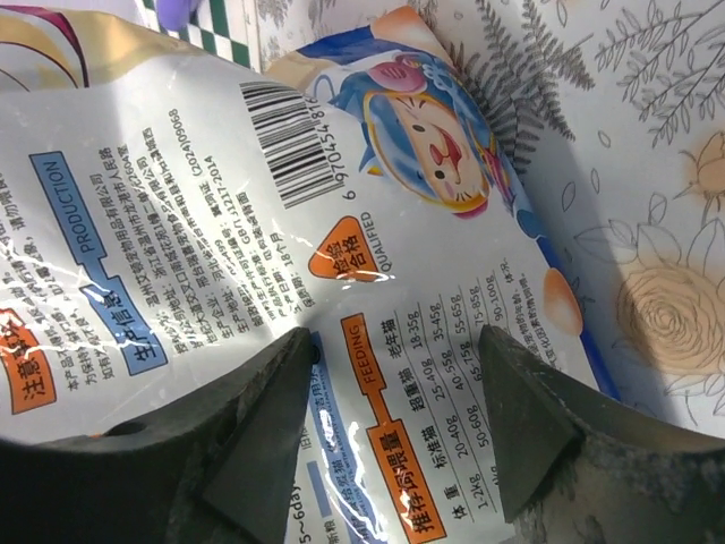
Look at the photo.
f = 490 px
the depth at point 343,356?
14.2 cm, roughly.
Range to point 571,146?
The camera is 17.7 cm from point 571,146.
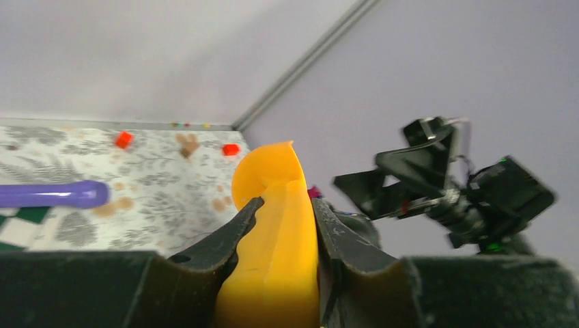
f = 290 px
the depth at point 330,270?
7.2 cm, roughly.
Range to point 46,298?
The camera is 3.1 cm from point 46,298.
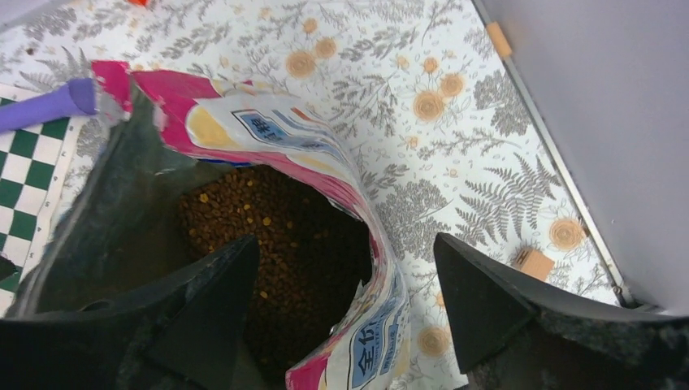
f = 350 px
the depth at point 560,80?
42.8 cm, roughly.
Range to point 300,356?
The camera is 32.5 cm from point 300,356.
